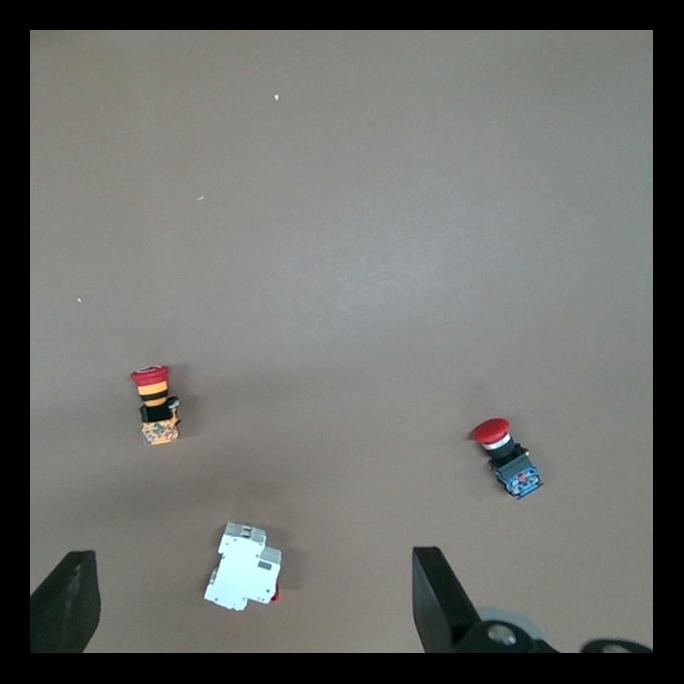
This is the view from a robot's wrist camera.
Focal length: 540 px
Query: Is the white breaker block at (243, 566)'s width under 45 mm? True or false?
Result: false
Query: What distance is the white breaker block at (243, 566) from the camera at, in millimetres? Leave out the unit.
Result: 548
